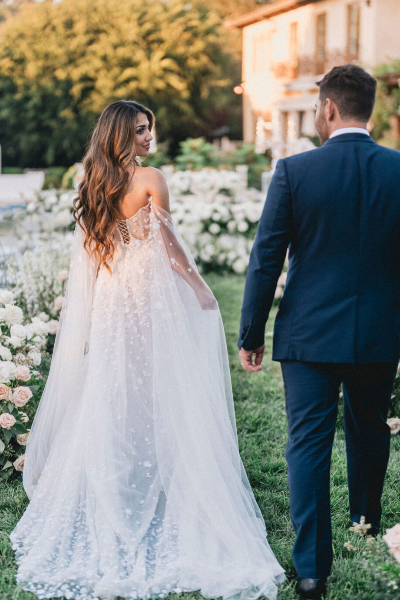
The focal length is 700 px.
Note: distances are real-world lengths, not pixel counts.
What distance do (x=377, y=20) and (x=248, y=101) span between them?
33.3 ft

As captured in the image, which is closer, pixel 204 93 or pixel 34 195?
pixel 34 195

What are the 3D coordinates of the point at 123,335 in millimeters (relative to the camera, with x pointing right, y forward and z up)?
(-352, 3214, -164)

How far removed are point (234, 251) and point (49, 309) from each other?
4.57 metres

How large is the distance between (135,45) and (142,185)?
84.4 feet

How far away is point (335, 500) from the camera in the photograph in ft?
11.1

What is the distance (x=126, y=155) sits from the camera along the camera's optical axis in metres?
3.14

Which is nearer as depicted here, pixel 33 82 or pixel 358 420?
pixel 358 420

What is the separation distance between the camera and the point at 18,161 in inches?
1152

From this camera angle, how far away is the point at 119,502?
9.62 feet

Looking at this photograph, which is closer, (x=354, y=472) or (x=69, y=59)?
(x=354, y=472)

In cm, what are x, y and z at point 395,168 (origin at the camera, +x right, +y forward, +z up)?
(68, 245, 46)

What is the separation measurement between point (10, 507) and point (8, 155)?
27491 millimetres

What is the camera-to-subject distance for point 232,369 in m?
5.75

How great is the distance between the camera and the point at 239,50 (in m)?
37.2

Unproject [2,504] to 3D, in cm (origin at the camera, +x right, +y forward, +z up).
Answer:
(-94, 331, -97)

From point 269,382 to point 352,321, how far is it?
9.53ft

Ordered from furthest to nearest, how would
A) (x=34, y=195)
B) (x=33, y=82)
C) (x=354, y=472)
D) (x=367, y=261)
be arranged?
1. (x=33, y=82)
2. (x=34, y=195)
3. (x=354, y=472)
4. (x=367, y=261)

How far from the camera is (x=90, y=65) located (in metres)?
26.8

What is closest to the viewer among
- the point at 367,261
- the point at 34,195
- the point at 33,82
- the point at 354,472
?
the point at 367,261

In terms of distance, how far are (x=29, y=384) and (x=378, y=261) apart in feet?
7.53

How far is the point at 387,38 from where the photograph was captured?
20.0 metres

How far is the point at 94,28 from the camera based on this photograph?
27.6 m
